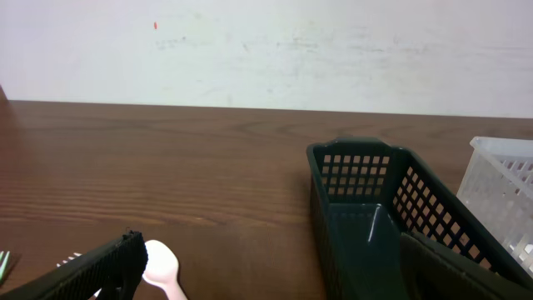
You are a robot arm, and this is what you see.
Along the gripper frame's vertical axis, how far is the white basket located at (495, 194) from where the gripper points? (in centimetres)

Move the gripper 11 centimetres down.

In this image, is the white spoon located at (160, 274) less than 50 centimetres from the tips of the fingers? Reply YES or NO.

YES

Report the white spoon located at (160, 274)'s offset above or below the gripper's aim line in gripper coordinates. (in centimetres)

Shift 15 centimetres down.

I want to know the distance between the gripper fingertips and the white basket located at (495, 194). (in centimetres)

34 centimetres in a straight line.

